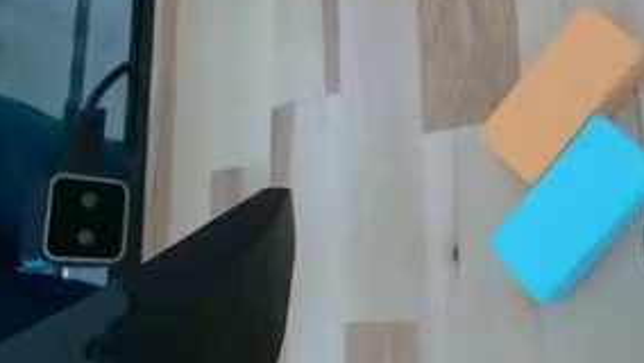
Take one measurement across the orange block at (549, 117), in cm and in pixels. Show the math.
Physical size ~ 6.3 cm
Edges: (508, 169), (623, 26)
Size in the image = sqrt((623 - 508)**2 + (169 - 26)**2) = 184 px
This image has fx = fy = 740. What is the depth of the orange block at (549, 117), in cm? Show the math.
Distance = focal length * physical size / size in the image = 740 * 6.3 / 184 = 25.3 cm
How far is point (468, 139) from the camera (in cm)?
29.0
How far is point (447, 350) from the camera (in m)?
0.28
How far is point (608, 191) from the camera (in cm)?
23.8
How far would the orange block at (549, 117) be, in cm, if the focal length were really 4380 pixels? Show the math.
Distance = focal length * physical size / size in the image = 4380 * 6.3 / 184 = 150.0 cm
